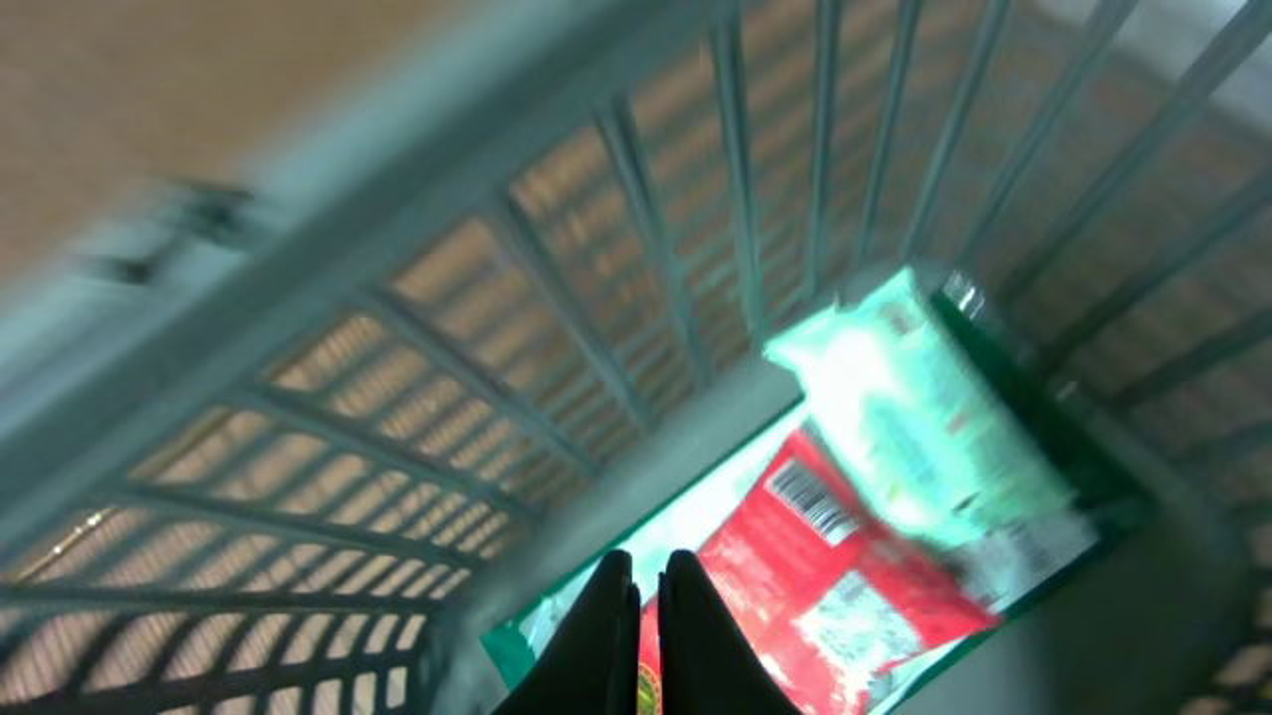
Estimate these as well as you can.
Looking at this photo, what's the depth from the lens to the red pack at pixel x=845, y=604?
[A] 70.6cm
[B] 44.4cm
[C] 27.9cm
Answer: C
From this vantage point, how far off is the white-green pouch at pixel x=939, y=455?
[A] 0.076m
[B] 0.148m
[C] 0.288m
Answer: C
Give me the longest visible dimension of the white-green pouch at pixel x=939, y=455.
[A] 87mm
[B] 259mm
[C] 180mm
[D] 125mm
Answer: D
